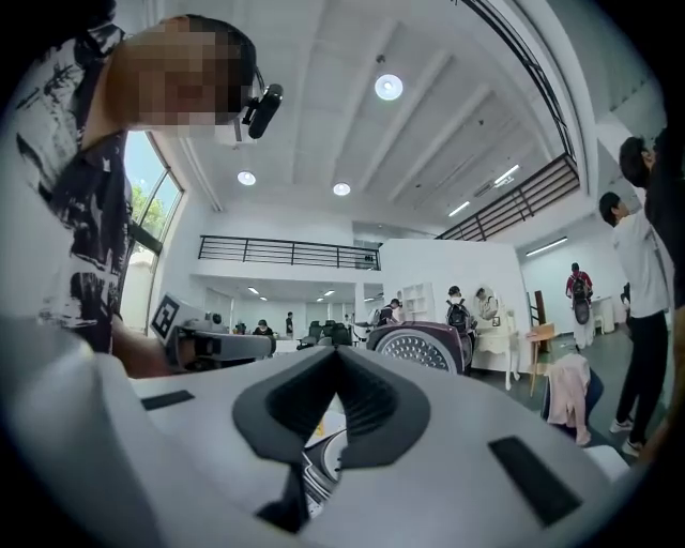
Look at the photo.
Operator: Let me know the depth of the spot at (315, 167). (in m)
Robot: 5.13 metres
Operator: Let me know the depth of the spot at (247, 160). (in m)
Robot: 4.27 metres
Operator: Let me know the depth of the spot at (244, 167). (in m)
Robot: 4.51 metres
